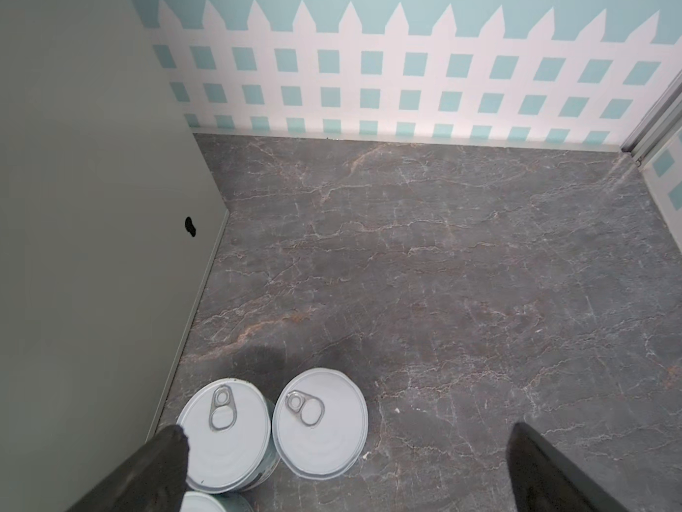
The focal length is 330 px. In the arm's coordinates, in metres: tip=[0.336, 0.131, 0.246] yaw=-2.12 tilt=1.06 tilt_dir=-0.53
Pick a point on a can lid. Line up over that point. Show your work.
Can lid: at (321, 412)
Spot straight below the gripper: (351, 482)
Error right in the picture ≈ -0.023 m
Error up in the picture ≈ 0.042 m
Picture right, in the arm's axes = (cos(yaw), sin(yaw)) = (cos(-2.12), sin(-2.12)) = (-0.522, -0.853)
Picture up, in the arm's axes = (-sin(yaw), cos(yaw)) = (0.853, -0.522)
Move = error right × picture right + error up × picture up = -0.023 × (-0.522, -0.853) + 0.042 × (0.853, -0.522) = (0.048, -0.002) m
New position = tip + move = (0.336, 0.131) + (0.048, -0.002) = (0.384, 0.129) m
Length of the move = √(0.048² + (-0.002)²) = 0.048 m
Lined up already (within 0.02 m)? 0.048 ≥ 0.02, so no
